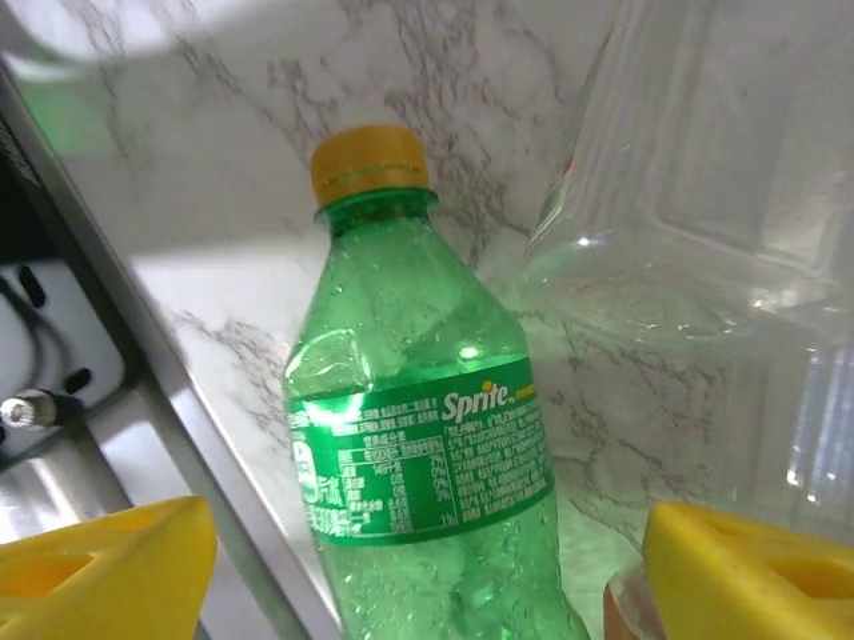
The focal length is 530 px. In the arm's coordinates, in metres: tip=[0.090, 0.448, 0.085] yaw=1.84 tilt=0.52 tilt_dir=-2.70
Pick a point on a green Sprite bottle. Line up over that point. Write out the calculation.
Green Sprite bottle: at (414, 454)
Going straight down, the gripper lands at: (435, 511)
Gap right in the image ~ -0.004 m
Gap up in the image ~ 0.012 m
Image right, in the arm's axes = (cos(yaw), sin(yaw)) = (cos(1.84), sin(1.84)) = (-0.266, 0.964)
Image up, in the arm's axes = (-sin(yaw), cos(yaw)) = (-0.964, -0.266)
Move = gap right * image right + gap up * image up = -0.004 * (-0.266, 0.964) + 0.012 * (-0.964, -0.266) = (-0.011, -0.007) m
Target = tip + move = (0.090, 0.448) + (-0.011, -0.007) = (0.079, 0.441) m
Length of the move = sqrt((-0.011)**2 + (-0.007)**2) = 0.013 m
Lined up to begin with (within 0.02 m)? 0.013 < 0.02, so yes
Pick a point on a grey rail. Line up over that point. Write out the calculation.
Grey rail: at (200, 450)
Going straight down, the gripper lands at: (435, 511)
Gap right in the image ~ -0.083 m
Gap up in the image ~ 0.000 m
Image right, in the arm's axes = (cos(yaw), sin(yaw)) = (cos(1.84), sin(1.84)) = (-0.266, 0.964)
Image up, in the arm's axes = (-sin(yaw), cos(yaw)) = (-0.964, -0.266)
Move = gap right * image right + gap up * image up = -0.083 * (-0.266, 0.964) + 0.000 * (-0.964, -0.266) = (0.022, -0.080) m
Target = tip + move = (0.090, 0.448) + (0.022, -0.080) = (0.112, 0.368) m
Length of the move = sqrt(0.022**2 + (-0.080)**2) = 0.083 m
Lined up to begin with (within 0.02 m)? 0.083 >= 0.02, so no
